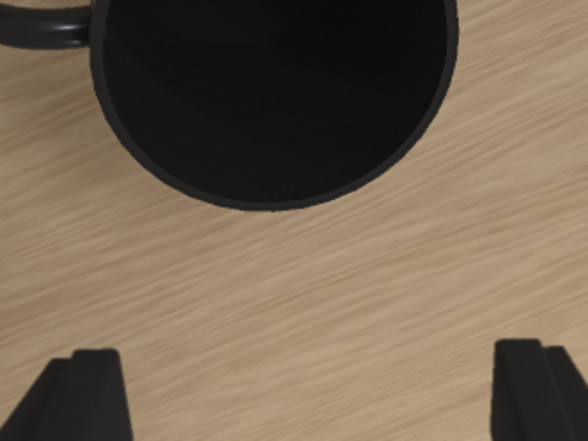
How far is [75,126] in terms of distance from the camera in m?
0.334

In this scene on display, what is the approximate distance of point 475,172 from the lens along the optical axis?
1.228ft

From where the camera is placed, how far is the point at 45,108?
0.328m

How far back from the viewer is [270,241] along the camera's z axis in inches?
14.90

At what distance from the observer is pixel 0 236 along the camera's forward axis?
356 mm

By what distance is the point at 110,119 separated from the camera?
0.219 metres

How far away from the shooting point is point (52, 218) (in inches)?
13.98
